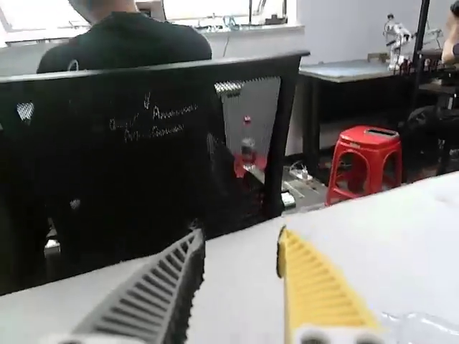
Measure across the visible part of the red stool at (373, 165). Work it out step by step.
Real span: about 34.7 cm
Edges: (331, 165), (401, 165)
Span in pixels = 401 - 331 = 70 px
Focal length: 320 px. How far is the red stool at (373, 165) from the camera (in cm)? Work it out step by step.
Distance from the camera = focal length * real span / span in pixels = 320 * 34.7 / 70 = 158.6 cm
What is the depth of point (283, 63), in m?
0.51
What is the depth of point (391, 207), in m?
0.48
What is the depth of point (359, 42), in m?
2.15
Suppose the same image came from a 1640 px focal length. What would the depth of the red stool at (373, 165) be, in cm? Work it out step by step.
Distance from the camera = focal length * real span / span in pixels = 1640 * 34.7 / 70 = 813.0 cm
